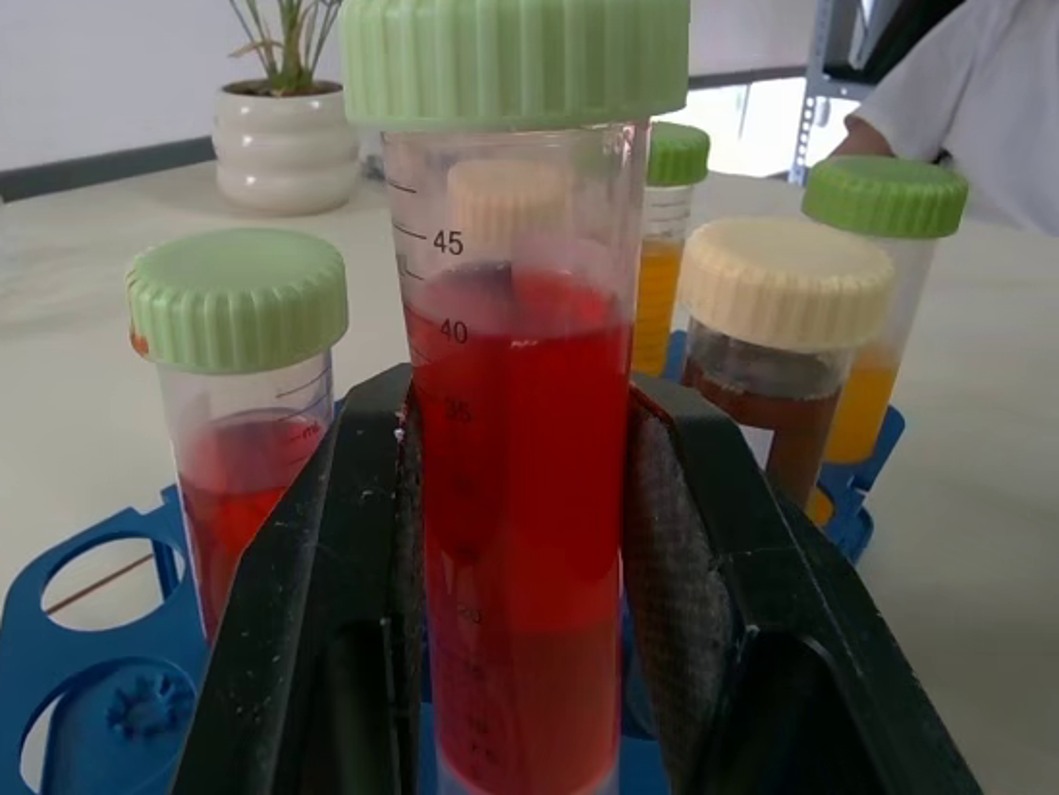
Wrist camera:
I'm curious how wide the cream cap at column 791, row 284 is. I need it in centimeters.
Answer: about 3.4 cm
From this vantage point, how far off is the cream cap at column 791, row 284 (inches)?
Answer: about 4.9 in
